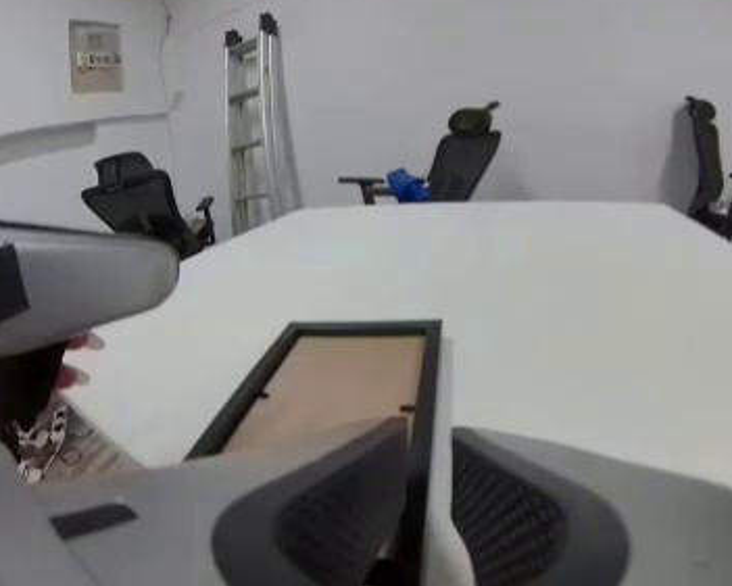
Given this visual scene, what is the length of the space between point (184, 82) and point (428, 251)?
3183 millimetres

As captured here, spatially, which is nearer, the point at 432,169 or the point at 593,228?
the point at 593,228

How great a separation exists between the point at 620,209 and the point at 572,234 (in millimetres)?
186

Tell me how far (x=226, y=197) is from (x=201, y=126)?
0.67m

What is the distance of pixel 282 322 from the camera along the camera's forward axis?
0.985 ft

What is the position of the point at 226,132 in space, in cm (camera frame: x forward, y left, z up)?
(220.6, 111.1, 119.5)

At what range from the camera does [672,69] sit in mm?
1168

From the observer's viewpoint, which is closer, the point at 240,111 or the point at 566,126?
the point at 566,126

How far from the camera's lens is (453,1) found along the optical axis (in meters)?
1.52

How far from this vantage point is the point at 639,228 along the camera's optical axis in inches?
13.42

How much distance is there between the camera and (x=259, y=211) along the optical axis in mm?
2531

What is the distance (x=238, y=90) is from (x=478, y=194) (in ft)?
6.67

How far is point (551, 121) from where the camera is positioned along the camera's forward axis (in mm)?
1668

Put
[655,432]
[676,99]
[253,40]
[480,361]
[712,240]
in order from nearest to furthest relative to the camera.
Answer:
[655,432], [480,361], [712,240], [676,99], [253,40]

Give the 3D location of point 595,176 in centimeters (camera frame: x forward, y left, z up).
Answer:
(170.7, -156.1, 80.0)

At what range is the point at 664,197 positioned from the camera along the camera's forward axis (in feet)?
5.13

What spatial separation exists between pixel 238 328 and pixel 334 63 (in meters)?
2.38

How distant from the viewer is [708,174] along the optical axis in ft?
3.86

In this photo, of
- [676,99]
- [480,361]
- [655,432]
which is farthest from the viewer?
[676,99]

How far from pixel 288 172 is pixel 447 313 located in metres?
2.49

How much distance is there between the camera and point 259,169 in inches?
94.37

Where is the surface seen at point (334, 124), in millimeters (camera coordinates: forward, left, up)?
(2174, 267, 1246)

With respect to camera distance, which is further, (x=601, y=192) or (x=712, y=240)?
(x=601, y=192)
